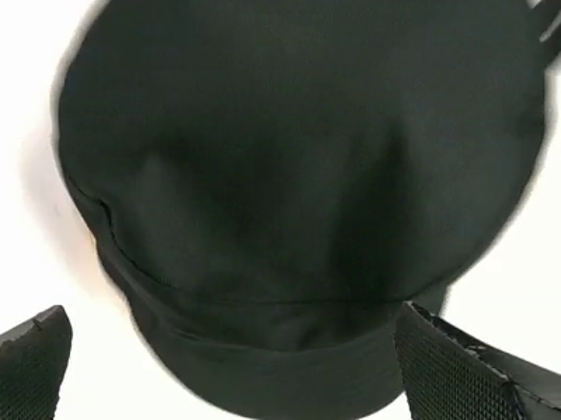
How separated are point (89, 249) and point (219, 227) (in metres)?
0.193

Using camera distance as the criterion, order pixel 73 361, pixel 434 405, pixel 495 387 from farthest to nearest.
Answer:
pixel 73 361
pixel 434 405
pixel 495 387

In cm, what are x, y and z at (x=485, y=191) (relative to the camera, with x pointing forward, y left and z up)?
(18.5, -6.7, 0.6)

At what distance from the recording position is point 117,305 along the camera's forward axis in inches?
13.53

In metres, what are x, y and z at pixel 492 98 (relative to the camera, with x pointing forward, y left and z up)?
(0.186, -0.068, 0.036)

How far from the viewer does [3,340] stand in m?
0.112

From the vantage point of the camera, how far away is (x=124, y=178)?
187 millimetres

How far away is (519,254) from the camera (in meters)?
0.543

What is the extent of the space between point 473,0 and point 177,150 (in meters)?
0.107

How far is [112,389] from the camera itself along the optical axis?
0.326 meters

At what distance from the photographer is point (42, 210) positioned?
0.339 meters

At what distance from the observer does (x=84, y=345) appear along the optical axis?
1.071 feet

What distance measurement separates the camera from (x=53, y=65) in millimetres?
374

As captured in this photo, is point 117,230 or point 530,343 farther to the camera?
point 530,343

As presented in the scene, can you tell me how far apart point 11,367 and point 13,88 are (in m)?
0.298

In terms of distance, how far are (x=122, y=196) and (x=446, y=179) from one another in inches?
4.25

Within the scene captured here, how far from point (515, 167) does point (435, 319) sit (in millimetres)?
79

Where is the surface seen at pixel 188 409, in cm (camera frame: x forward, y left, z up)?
(34.5, 6.0, -13.0)

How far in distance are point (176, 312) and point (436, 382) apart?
99 mm

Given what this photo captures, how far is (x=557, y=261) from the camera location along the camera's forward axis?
568 millimetres

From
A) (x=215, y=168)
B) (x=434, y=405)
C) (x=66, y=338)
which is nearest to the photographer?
(x=434, y=405)

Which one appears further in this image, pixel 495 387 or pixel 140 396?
pixel 140 396

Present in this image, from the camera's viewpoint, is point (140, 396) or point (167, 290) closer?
point (167, 290)
